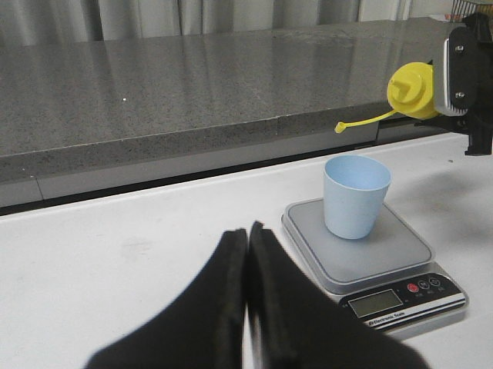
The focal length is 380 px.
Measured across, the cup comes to 66 millimetres.
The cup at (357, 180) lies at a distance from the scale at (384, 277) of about 117 millimetres.
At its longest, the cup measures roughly 100 millimetres.
